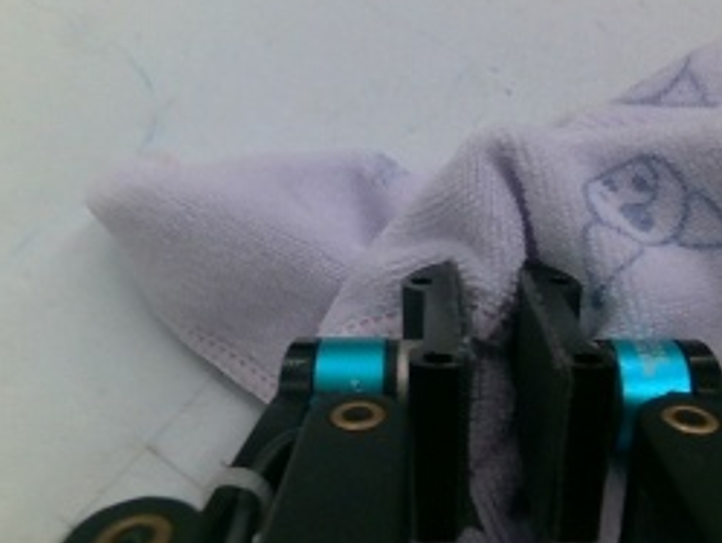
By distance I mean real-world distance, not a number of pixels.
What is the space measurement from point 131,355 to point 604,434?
109 millimetres

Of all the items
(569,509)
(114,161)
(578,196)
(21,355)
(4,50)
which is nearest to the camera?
(569,509)

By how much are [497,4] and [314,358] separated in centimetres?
19.3

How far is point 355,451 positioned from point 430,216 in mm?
58

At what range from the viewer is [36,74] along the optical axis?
194 millimetres

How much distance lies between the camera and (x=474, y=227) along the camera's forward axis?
10.7 cm

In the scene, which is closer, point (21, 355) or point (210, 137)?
point (21, 355)

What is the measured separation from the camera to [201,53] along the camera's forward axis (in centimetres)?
20.4

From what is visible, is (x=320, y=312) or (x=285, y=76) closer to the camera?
(x=320, y=312)

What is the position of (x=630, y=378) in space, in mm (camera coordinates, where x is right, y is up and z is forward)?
(34, -13, 75)

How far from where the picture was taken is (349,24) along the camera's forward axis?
0.218m

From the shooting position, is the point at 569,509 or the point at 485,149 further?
the point at 485,149

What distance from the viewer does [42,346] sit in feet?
0.483

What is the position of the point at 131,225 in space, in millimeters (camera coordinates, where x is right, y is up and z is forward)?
(-47, 9, 135)

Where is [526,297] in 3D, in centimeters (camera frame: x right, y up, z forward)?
(2.5, -0.4, 9.3)

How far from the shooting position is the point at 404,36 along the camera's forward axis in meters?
0.217

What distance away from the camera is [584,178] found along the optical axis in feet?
0.359

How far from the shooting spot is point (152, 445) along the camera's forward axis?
0.136 metres

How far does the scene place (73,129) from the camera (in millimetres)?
183

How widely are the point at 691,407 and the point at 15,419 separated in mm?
131

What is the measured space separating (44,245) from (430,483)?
12.4 centimetres

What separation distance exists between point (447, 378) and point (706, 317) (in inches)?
2.02

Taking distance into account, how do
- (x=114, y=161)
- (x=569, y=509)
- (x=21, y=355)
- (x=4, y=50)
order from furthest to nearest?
(x=4, y=50)
(x=114, y=161)
(x=21, y=355)
(x=569, y=509)
